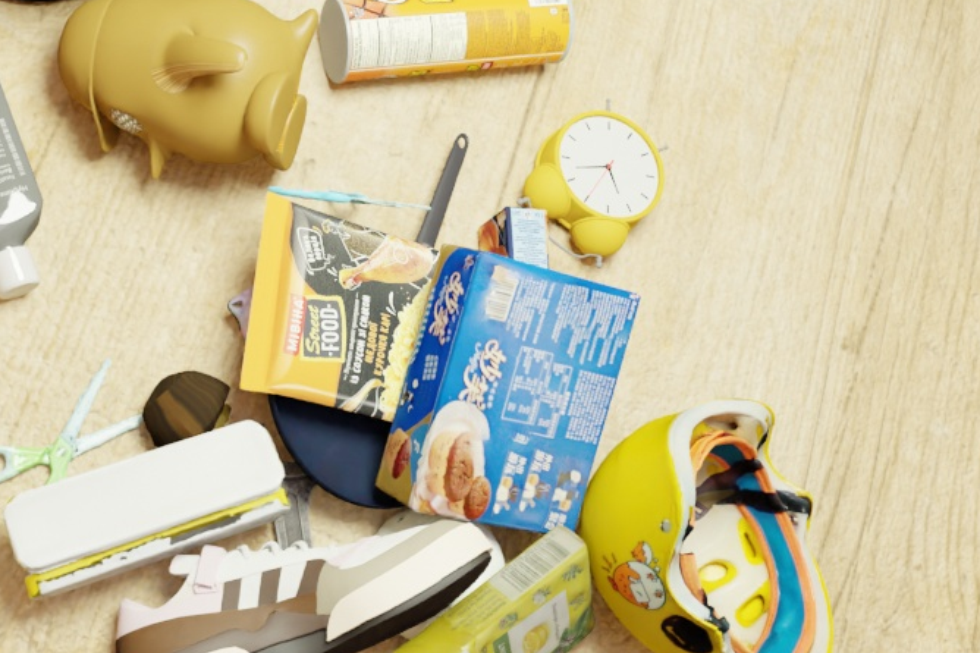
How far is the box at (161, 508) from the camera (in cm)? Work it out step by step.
Opposite edges: (13, 551), (282, 463)
Actual span parallel to the image plane: about 21.6 cm
Apparent span = sqrt((282 - 13)^2 + (551 - 463)^2) = 283 px
Focal length: about 1350 px
Depth = focal length * actual span / apparent span = 1350 * 21.6 / 283 = 103.0 cm
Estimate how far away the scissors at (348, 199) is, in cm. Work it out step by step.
Opposite edges: (268, 192), (428, 206)
Actual span parallel to the image plane: about 13.2 cm
Apparent span = sqrt((428 - 268)^2 + (206 - 192)^2) = 161 px
Depth = focal length * actual span / apparent span = 1350 * 13.2 / 161 = 110.7 cm
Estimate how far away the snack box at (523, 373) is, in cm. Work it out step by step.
Opposite edges: (547, 268), (474, 521)
Actual span parallel to the image plane: about 20.7 cm
Apparent span = sqrt((547 - 474)^2 + (521 - 268)^2) = 263 px
Depth = focal length * actual span / apparent span = 1350 * 20.7 / 263 = 106.3 cm
